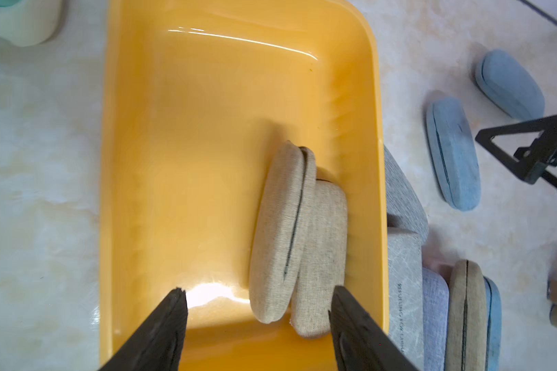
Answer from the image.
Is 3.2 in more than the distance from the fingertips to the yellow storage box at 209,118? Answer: no
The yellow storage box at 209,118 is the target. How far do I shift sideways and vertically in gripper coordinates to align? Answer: left by 1.9 in, then up by 1.1 in
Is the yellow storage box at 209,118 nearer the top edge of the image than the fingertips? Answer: yes
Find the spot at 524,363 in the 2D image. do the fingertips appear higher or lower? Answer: higher
